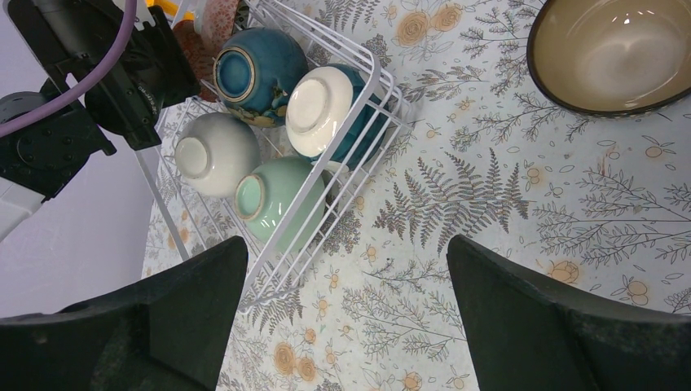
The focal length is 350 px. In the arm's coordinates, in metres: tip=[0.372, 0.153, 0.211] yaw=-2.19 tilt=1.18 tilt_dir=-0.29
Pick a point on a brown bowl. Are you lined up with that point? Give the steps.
Brown bowl: at (608, 45)
Where the gripper would land, going straight down: (497, 254)
Offset right in the image ≈ 0.099 m
Offset up in the image ≈ 0.152 m
Image right, in the arm's axes = (cos(yaw), sin(yaw)) = (cos(-2.19), sin(-2.19)) = (-0.580, -0.814)
Image up, in the arm's axes = (-sin(yaw), cos(yaw)) = (0.814, -0.580)
Move = offset right × image right + offset up × image up = 0.099 × (-0.580, -0.814) + 0.152 × (0.814, -0.580) = (0.066, -0.169) m
Target = tip + move = (0.372, 0.153) + (0.066, -0.169) = (0.438, -0.016) m
Distance to move = √(0.066² + (-0.169)²) = 0.181 m
Lined up (within 0.02 m)? 0.181 ≥ 0.02, so no
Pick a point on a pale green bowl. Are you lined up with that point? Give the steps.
Pale green bowl: at (270, 187)
Where the gripper would land, going straight down: (497, 254)
Offset right in the image ≈ -0.206 m
Offset up in the image ≈ 0.075 m
Image right, in the arm's axes = (cos(yaw), sin(yaw)) = (cos(-2.19), sin(-2.19)) = (-0.580, -0.814)
Image up, in the arm's axes = (-sin(yaw), cos(yaw)) = (0.814, -0.580)
Move = offset right × image right + offset up × image up = -0.206 × (-0.580, -0.814) + 0.075 × (0.814, -0.580) = (0.181, 0.124) m
Target = tip + move = (0.372, 0.153) + (0.181, 0.124) = (0.553, 0.277) m
Distance to move = √(0.181² + 0.124²) = 0.219 m
Lined up (within 0.02 m)? 0.219 ≥ 0.02, so no
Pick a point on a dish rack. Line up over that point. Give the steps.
Dish rack: at (277, 269)
Where the gripper would land, going straight down: (497, 254)
Offset right in the image ≈ -0.286 m
Offset up in the image ≈ -0.012 m
Image right, in the arm's axes = (cos(yaw), sin(yaw)) = (cos(-2.19), sin(-2.19)) = (-0.580, -0.814)
Image up, in the arm's axes = (-sin(yaw), cos(yaw)) = (0.814, -0.580)
Move = offset right × image right + offset up × image up = -0.286 × (-0.580, -0.814) + (-0.012) × (0.814, -0.580) = (0.156, 0.240) m
Target = tip + move = (0.372, 0.153) + (0.156, 0.240) = (0.528, 0.393) m
Distance to move = √(0.156² + 0.240²) = 0.286 m
Already lined up (within 0.02 m)? 0.286 ≥ 0.02, so no
